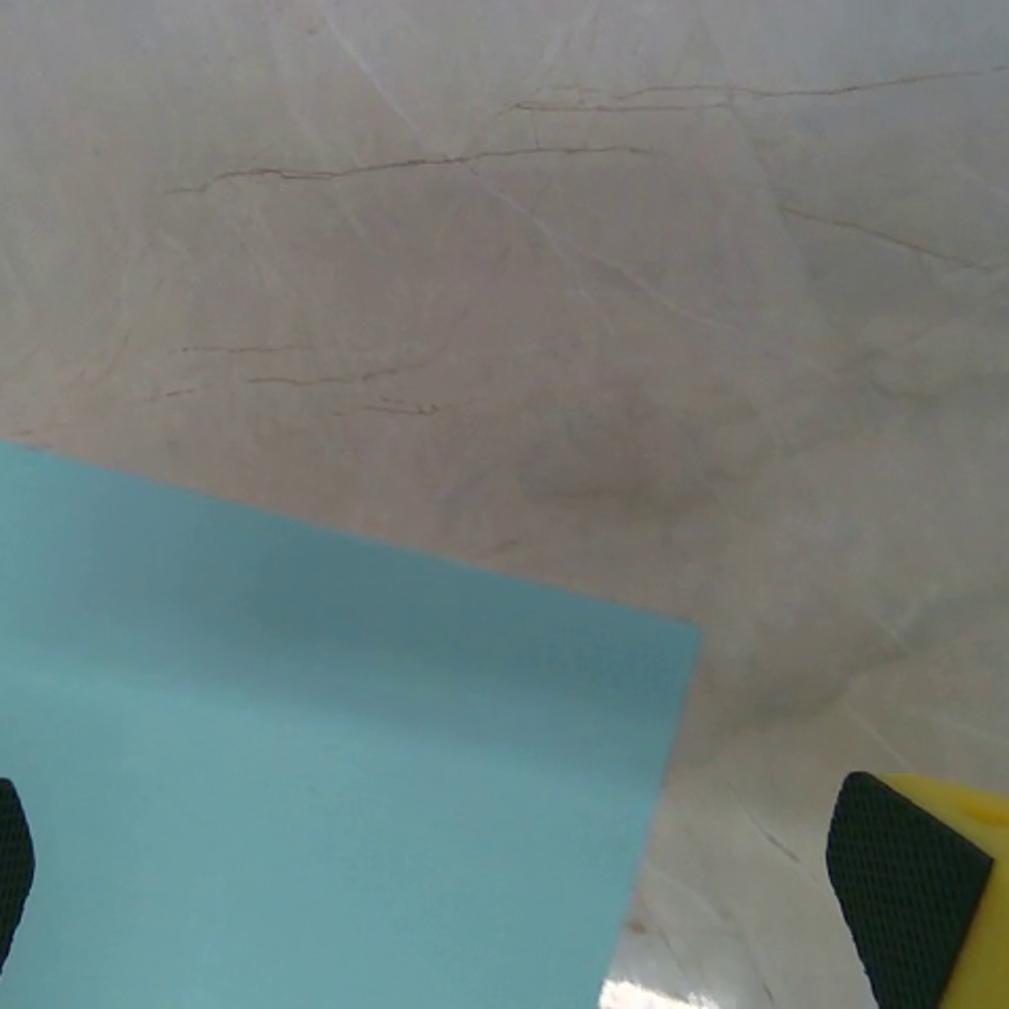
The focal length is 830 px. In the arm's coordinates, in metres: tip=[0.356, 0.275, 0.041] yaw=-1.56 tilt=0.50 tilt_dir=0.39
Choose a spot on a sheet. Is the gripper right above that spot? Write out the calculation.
Sheet: at (215, 736)
Where the gripper would land: (467, 745)
Offset right in the image ≈ -0.040 m
Offset up in the image ≈ -0.002 m
Image right, in the arm's axes = (cos(yaw), sin(yaw)) = (cos(-1.56), sin(-1.56)) = (0.011, -1.000)
Image up, in the arm's axes = (-sin(yaw), cos(yaw)) = (1.000, 0.011)
Move = offset right · image right + offset up · image up = -0.040 · (0.011, -1.000) + (-0.002) · (1.000, 0.011) = (-0.002, 0.040) m
Goal = tip + move = (0.356, 0.275) + (-0.002, 0.040) = (0.354, 0.315) m
Length of the move = √((-0.002)² + 0.040²) = 0.040 m
Lined up (within 0.02 m)? 0.040 ≥ 0.02, so no
